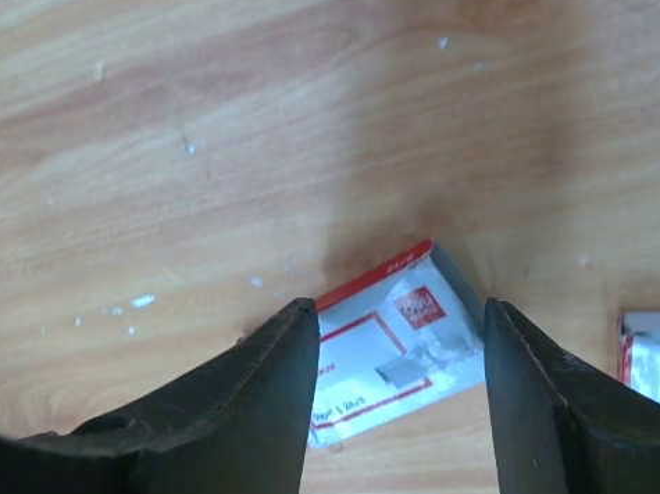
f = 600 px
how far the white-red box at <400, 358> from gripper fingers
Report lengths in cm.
1.4 centimeters
